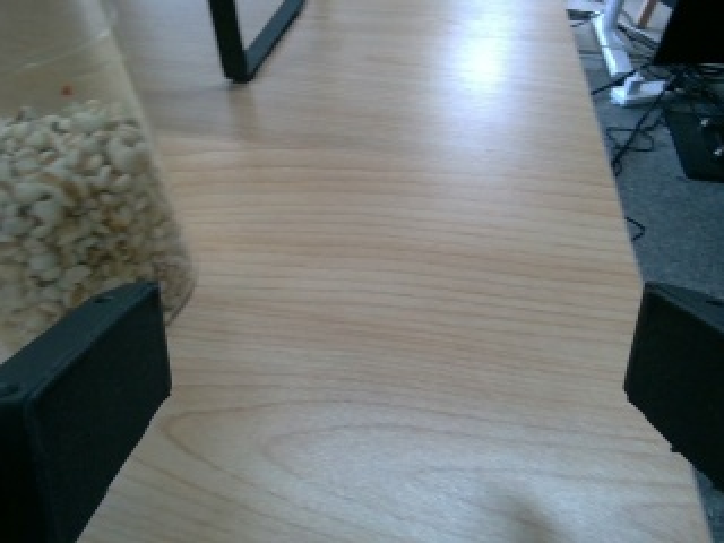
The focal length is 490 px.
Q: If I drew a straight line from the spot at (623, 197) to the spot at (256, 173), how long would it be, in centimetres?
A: 120.1
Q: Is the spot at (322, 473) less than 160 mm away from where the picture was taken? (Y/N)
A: Y
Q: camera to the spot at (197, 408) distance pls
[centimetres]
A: 13.6
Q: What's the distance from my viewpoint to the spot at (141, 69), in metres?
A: 0.269
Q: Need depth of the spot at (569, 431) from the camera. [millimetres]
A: 133
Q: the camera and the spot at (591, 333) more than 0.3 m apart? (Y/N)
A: N
